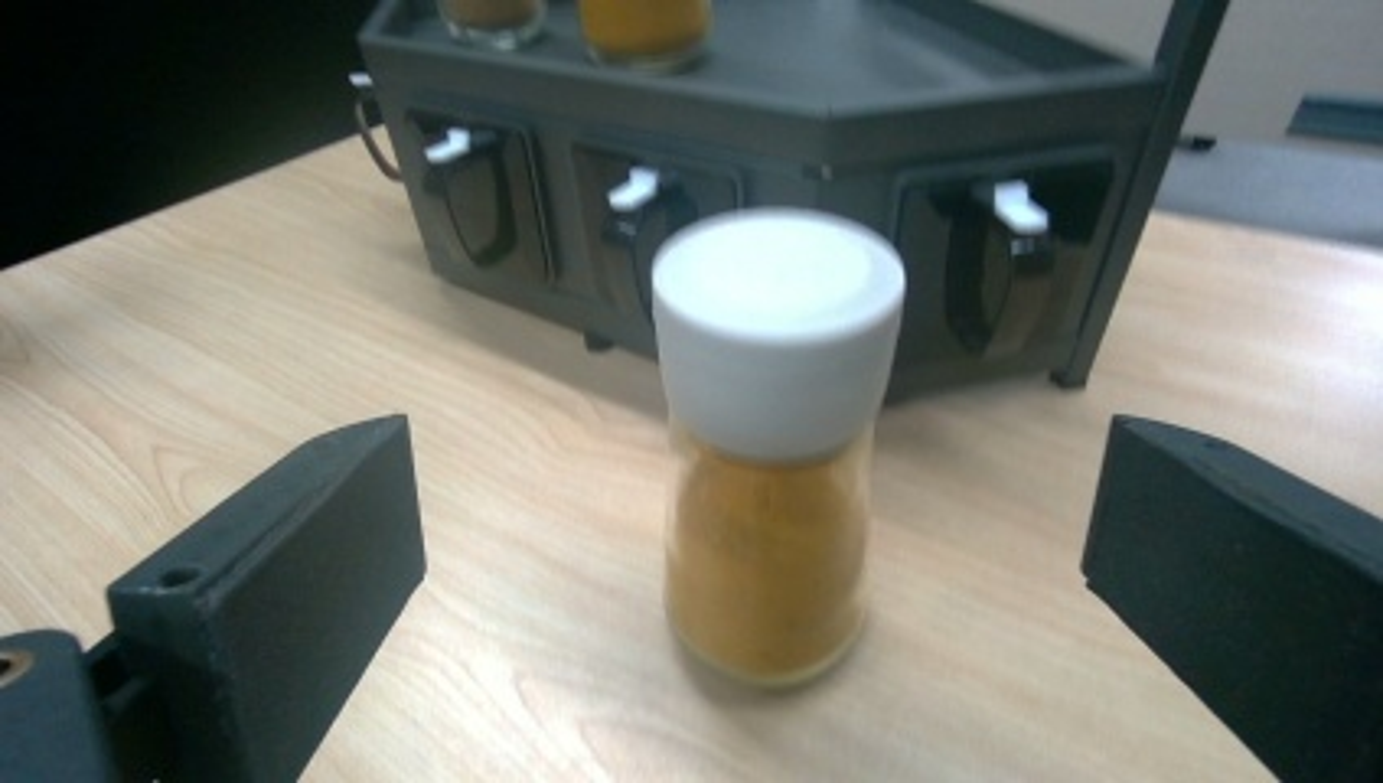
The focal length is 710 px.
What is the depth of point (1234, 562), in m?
0.074
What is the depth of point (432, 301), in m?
0.437
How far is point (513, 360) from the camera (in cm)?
38.5
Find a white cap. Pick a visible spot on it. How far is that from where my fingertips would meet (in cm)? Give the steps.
Where the fingertips would meet: pixel (746, 433), depth ≈ 11.2 cm
White cap: pixel (781, 282), depth ≈ 16.2 cm
Forward = object depth - fingertip depth = 16.2 - 11.2 = 5.0 cm
Right of the fingertips ≈ 1.2 cm
Down from the fingertips ≈ -3.1 cm
Distance = √(forward² + right² + down²) = √(5.0² + 1.2² + (-3.1)²) = 6.0 cm
